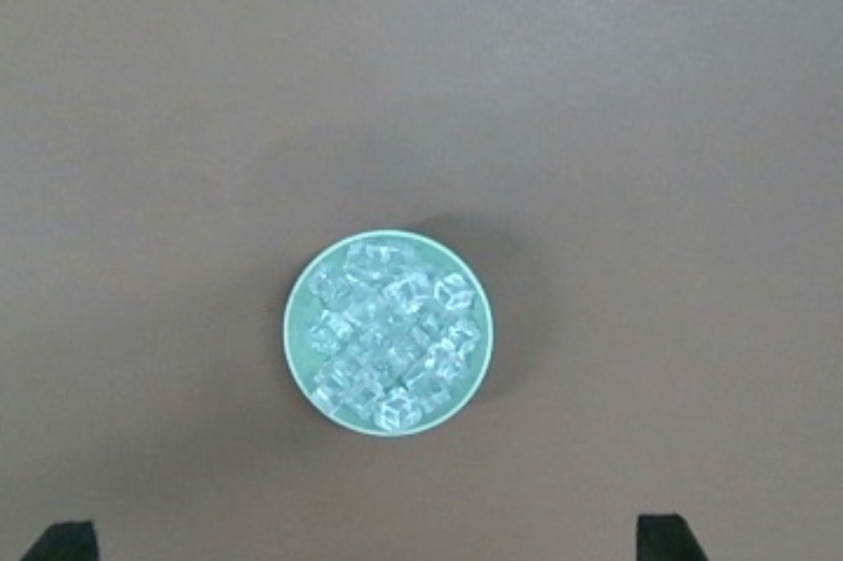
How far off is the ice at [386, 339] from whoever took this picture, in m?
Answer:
0.601
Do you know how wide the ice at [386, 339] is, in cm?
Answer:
11.3
